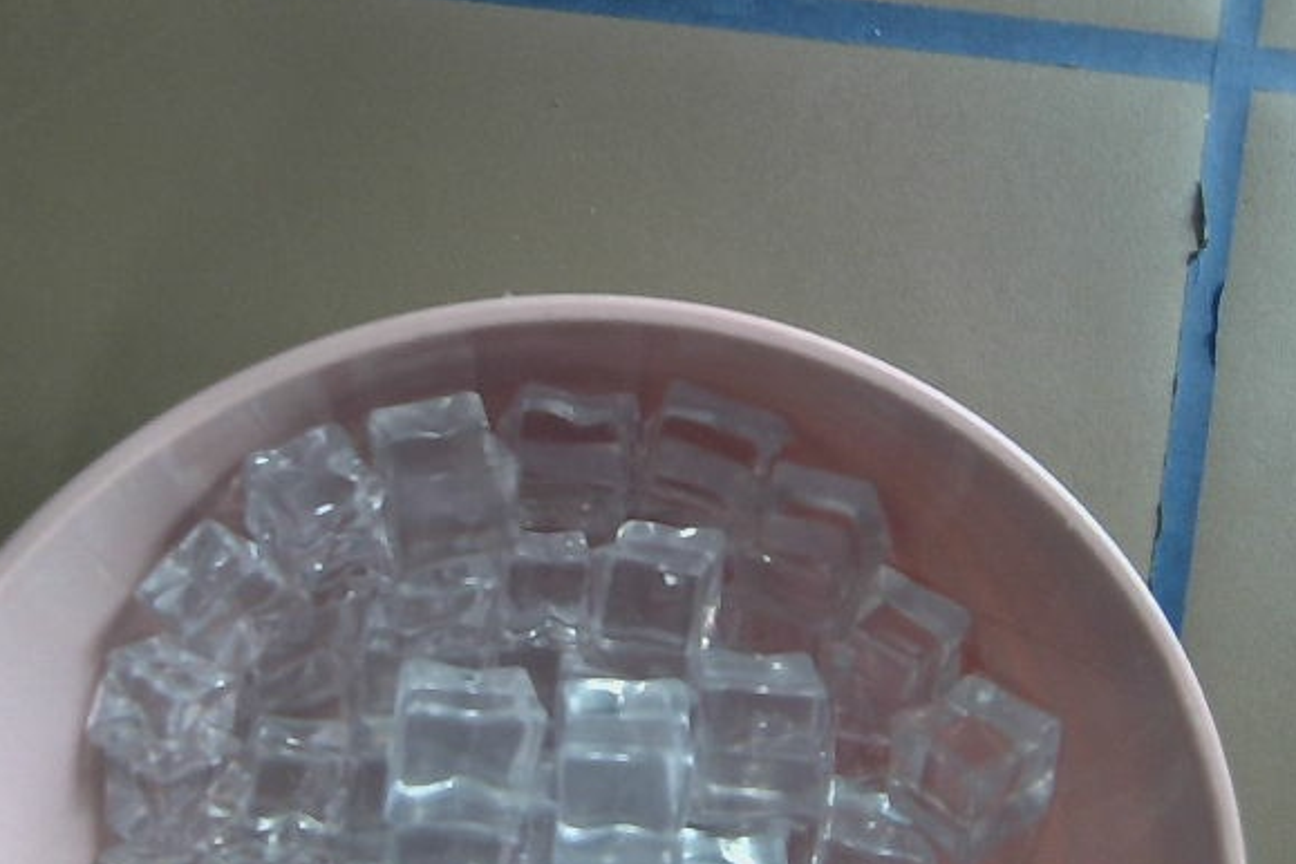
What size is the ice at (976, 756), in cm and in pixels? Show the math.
Actual size: about 3.0 cm
Endpoints: (917, 823), (1025, 703)
Size in the image = sqrt((1025 - 917)^2 + (823 - 703)^2) = 161 px
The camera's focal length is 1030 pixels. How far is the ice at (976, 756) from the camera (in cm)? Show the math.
Distance = focal length * actual size / size in the image = 1030 * 3.0 / 161 = 19.2 cm
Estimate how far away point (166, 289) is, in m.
0.229
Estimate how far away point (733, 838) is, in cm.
18.7
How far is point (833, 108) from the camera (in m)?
0.239
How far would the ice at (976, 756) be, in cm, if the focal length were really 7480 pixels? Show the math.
Distance = focal length * actual size / size in the image = 7480 * 3.0 / 161 = 139.4 cm
